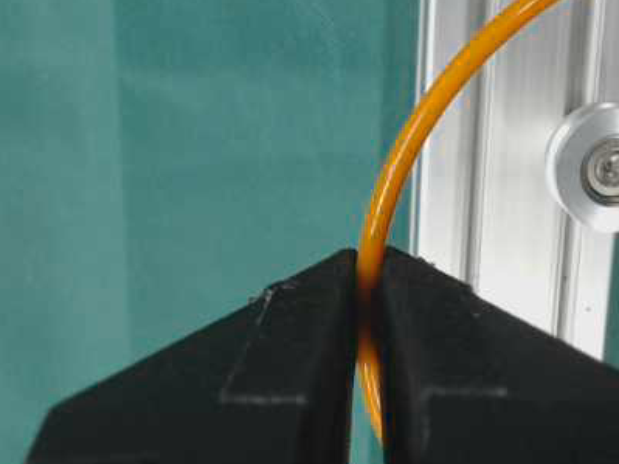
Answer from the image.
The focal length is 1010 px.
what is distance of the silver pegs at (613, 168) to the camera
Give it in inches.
10.4 inches.

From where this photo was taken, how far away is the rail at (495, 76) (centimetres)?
The depth is 29.1 centimetres.

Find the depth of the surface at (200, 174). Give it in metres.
0.327 metres or so.

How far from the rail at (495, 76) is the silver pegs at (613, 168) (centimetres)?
4.7 centimetres or so.

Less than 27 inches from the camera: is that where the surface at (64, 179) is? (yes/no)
Yes

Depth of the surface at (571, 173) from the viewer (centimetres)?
26.0 centimetres from the camera.

